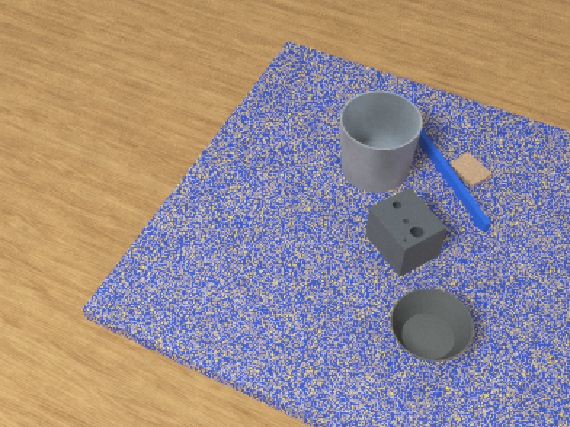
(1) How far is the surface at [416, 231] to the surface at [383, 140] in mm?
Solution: 209
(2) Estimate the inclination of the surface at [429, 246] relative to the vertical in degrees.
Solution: 1
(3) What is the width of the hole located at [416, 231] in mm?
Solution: 17
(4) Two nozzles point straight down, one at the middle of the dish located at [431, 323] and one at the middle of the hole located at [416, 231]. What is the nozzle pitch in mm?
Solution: 120
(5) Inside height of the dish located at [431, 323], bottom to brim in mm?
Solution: 32
